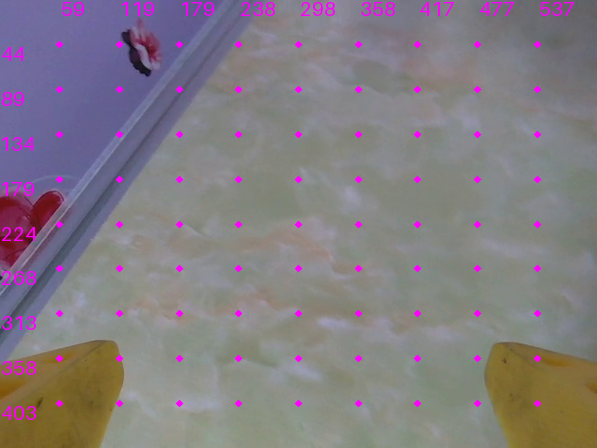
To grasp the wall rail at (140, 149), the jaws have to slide left.
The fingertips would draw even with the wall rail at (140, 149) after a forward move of 7.1 in.
